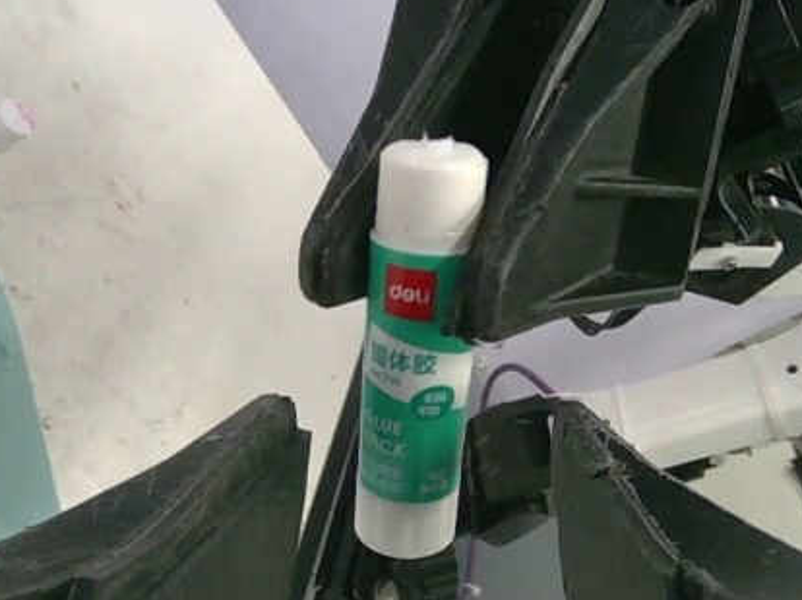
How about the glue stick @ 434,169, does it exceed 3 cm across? No.
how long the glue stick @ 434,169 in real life Around 7.6 cm.
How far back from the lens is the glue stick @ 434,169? Around 13.0 cm.
